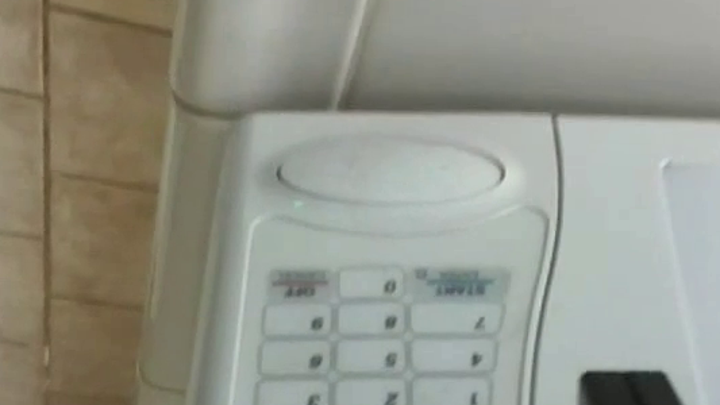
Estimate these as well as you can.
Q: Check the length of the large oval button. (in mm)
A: About 65 millimetres.
